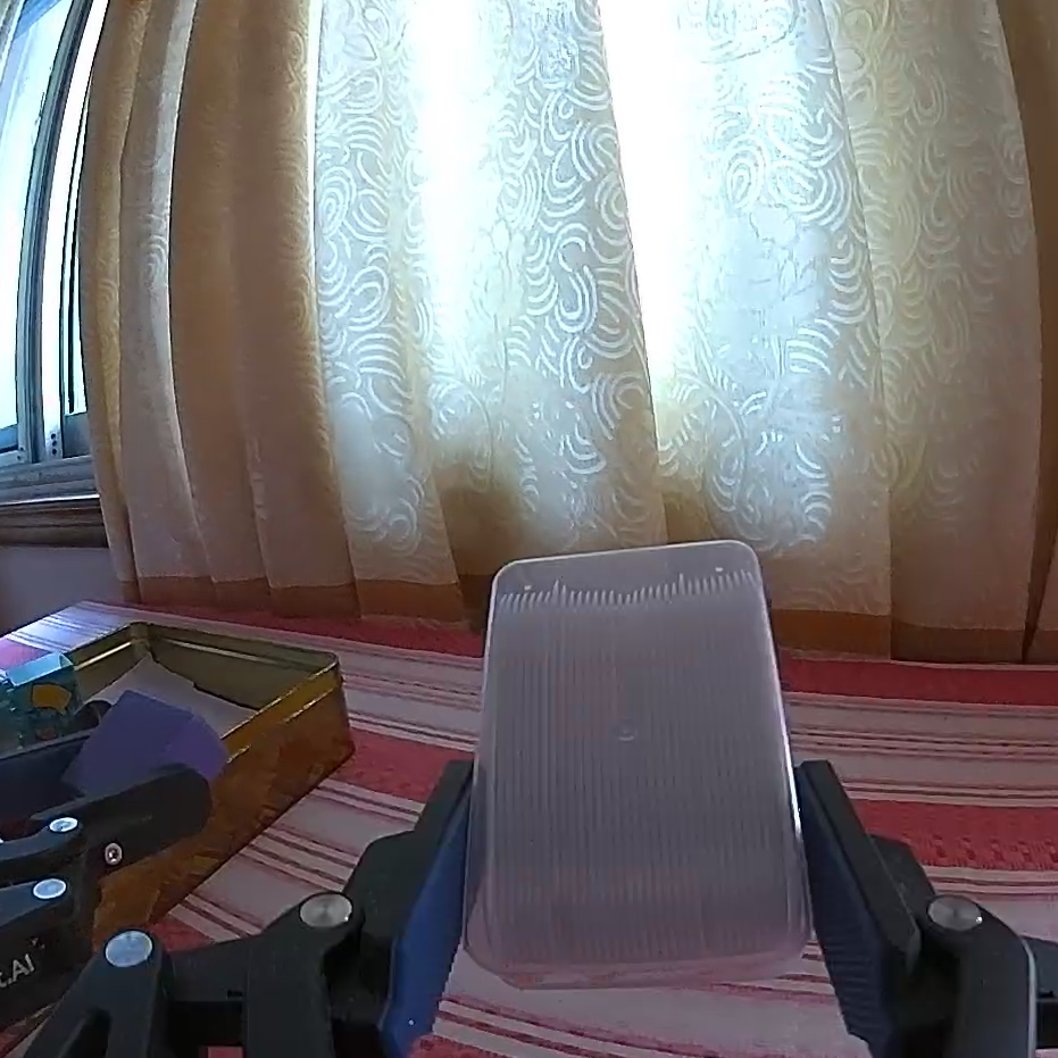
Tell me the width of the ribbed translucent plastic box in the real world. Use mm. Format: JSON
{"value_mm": 50}
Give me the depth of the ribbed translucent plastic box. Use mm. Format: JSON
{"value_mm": 99}
